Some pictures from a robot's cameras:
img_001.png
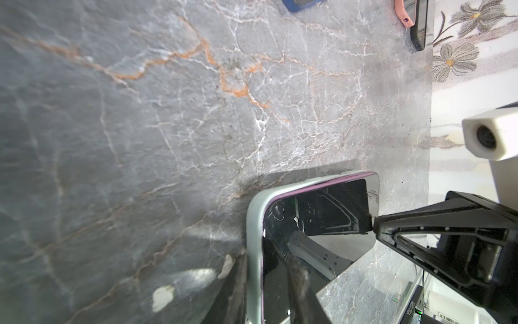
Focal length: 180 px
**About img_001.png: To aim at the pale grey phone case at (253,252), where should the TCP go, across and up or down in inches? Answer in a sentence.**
0.2 in to the left and 0.3 in up should do it.

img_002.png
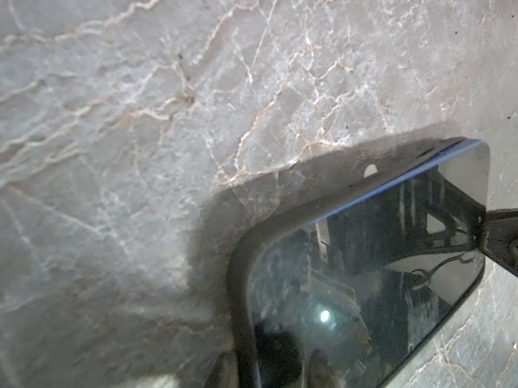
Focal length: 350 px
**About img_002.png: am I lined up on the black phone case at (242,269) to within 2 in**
Yes

